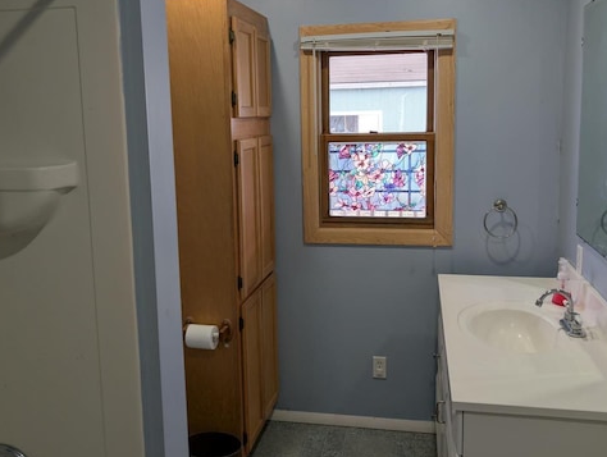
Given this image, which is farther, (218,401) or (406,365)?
(406,365)

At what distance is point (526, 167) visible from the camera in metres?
2.68

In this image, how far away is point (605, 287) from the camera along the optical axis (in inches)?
78.9

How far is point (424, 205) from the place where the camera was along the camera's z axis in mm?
2905

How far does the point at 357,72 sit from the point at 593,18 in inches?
44.2

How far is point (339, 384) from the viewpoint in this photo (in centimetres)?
306

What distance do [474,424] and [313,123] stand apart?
1673mm

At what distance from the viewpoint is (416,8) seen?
2.63 m

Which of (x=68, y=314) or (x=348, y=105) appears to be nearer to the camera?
(x=68, y=314)

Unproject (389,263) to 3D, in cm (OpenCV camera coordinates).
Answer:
(44, 18, 289)

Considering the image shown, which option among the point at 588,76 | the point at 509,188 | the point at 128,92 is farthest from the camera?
the point at 509,188

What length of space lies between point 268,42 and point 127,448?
2.13m

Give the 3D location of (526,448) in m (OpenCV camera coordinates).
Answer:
(0.62, 0.61, 1.58)

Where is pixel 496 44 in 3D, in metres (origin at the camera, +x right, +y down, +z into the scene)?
(0.91, -0.87, 2.60)

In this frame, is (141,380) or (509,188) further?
(509,188)

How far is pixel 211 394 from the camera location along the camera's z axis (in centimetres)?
249

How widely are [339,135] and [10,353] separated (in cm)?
207

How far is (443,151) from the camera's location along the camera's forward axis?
2.73 metres

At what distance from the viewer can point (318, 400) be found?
3.09m

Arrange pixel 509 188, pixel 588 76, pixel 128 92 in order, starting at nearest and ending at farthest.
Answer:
pixel 128 92, pixel 588 76, pixel 509 188

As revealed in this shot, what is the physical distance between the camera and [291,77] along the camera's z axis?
9.16 ft

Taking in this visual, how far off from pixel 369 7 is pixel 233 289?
4.90 feet

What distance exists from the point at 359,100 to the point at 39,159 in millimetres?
2058
